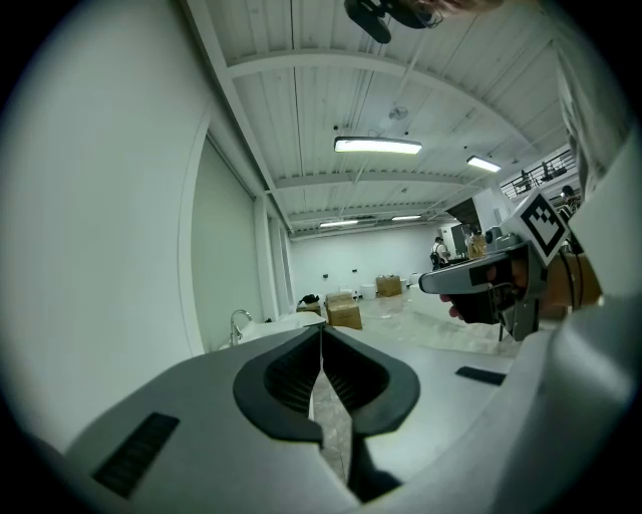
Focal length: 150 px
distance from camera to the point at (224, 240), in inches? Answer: roughly 51.8 inches
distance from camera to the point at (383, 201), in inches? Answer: roughly 167.0 inches
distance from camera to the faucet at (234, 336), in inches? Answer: roughly 34.1 inches
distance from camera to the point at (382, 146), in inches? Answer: roughly 61.8 inches
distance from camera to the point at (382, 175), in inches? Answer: roughly 107.1 inches
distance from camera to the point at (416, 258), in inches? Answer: roughly 210.2 inches
